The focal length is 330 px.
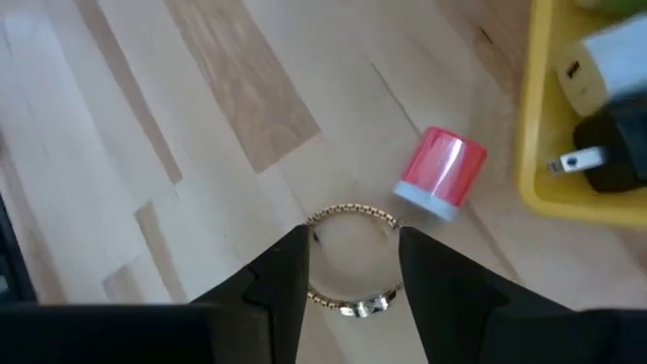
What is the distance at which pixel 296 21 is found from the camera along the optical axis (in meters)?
0.194

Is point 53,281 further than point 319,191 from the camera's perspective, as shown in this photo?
Yes

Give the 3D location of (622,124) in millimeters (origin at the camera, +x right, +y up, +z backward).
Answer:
(108, 22, -118)

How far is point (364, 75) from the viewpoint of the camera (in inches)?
7.11

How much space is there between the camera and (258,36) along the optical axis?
0.200 m

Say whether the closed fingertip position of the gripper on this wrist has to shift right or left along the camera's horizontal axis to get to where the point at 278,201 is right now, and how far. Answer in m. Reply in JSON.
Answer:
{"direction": "left", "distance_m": 0.037}

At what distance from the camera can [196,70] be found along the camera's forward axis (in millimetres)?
210

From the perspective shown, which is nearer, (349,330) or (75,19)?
(349,330)

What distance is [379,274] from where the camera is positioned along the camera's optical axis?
6.67 inches

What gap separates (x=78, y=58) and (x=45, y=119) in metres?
0.052

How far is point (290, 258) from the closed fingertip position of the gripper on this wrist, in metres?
0.035

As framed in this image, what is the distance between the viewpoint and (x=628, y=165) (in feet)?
0.392

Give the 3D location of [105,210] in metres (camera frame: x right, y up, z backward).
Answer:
(-0.147, -0.018, -0.220)

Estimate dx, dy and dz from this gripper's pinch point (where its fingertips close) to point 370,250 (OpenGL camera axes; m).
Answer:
(0.014, -0.016, -0.063)

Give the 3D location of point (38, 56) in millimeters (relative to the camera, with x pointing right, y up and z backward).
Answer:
(-218, 98, -250)

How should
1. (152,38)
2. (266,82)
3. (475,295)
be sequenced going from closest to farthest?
(475,295)
(266,82)
(152,38)

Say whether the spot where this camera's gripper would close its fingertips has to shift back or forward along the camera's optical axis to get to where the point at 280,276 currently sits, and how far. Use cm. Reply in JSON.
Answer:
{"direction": "back", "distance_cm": 3.9}

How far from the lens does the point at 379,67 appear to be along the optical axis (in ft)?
0.587

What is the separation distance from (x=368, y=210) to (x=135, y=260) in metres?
0.154

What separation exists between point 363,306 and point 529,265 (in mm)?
80

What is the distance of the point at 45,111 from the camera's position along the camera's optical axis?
243 millimetres

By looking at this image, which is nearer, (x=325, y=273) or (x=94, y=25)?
(x=325, y=273)

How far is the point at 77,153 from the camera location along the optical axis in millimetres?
231

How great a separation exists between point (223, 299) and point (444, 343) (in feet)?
0.164

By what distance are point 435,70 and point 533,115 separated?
75 mm

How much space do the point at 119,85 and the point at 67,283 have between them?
141 mm

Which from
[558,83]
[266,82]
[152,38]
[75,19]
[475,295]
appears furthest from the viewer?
[75,19]
